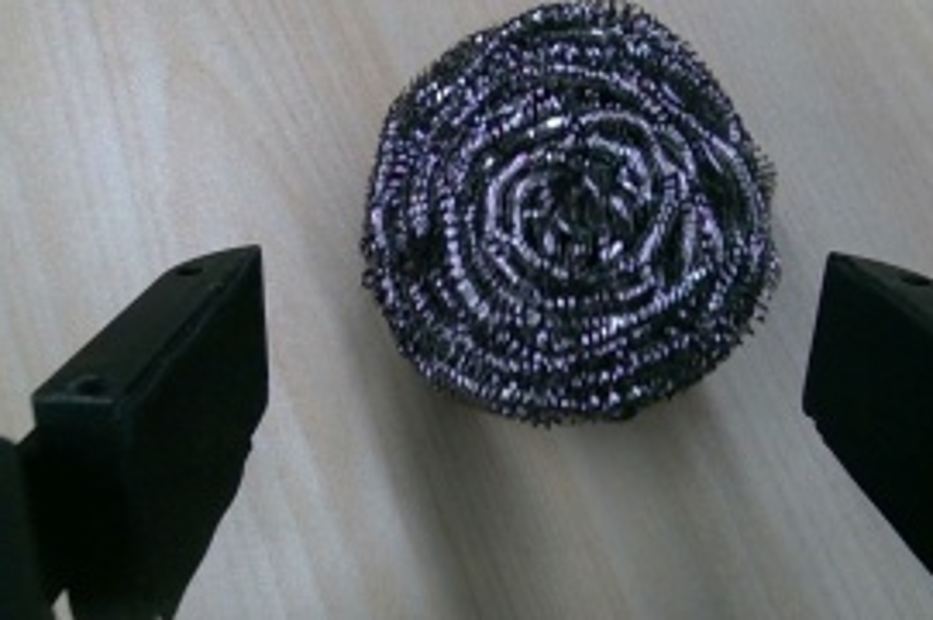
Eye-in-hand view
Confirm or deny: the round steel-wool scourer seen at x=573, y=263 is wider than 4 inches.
No
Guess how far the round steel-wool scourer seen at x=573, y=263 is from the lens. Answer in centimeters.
9.6
